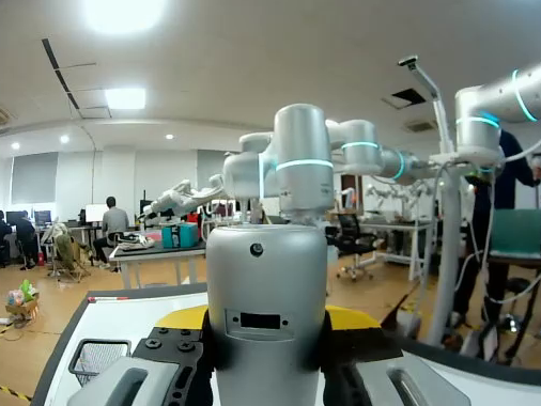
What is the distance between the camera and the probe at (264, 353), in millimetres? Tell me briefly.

The probe at (264, 353) appears at a camera distance of 69 mm.

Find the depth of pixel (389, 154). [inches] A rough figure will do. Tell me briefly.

The depth of pixel (389, 154) is 29 in.

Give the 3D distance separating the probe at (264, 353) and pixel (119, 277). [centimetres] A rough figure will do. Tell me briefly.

The distance from the probe at (264, 353) to pixel (119, 277) is 385 cm.

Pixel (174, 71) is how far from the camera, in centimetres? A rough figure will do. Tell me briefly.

Relative to the camera, pixel (174, 71) sits at a depth of 219 cm.

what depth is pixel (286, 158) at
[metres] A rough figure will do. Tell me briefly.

From the lens, pixel (286, 158) is about 0.36 m away.

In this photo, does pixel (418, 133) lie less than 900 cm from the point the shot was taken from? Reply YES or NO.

YES

